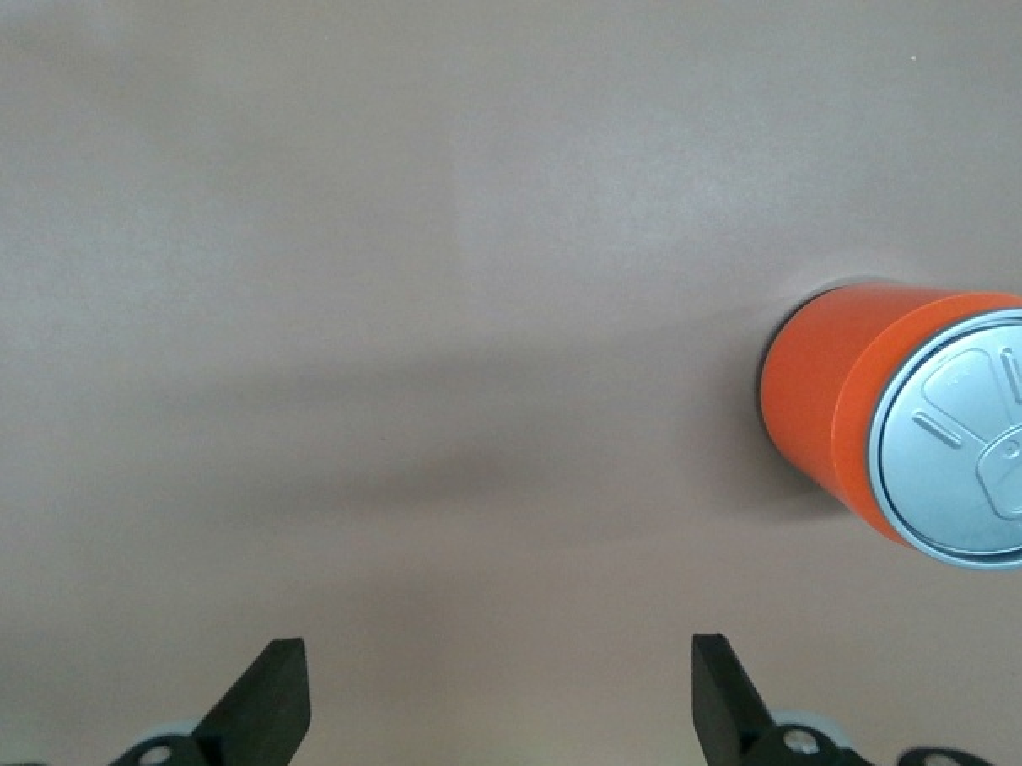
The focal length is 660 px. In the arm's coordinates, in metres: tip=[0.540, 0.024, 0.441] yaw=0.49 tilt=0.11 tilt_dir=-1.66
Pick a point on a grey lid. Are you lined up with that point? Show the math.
Grey lid: at (975, 420)
Spot straight below the gripper: (555, 374)
Offset right in the picture ≈ 0.264 m
Offset up in the picture ≈ 0.001 m
Picture right, in the arm's axes = (cos(yaw), sin(yaw)) = (cos(0.49), sin(0.49)) = (0.882, 0.471)
Picture up, in the arm's axes = (-sin(yaw), cos(yaw)) = (-0.471, 0.882)
Move = offset right × picture right + offset up × picture up = 0.264 × (0.882, 0.471) + 0.001 × (-0.471, 0.882) = (0.232, 0.125) m
Target = tip + move = (0.540, 0.024) + (0.232, 0.125) = (0.772, 0.149) m
Distance to move = √(0.232² + 0.125²) = 0.264 m
Lined up (within 0.02 m)? 0.264 ≥ 0.02, so no
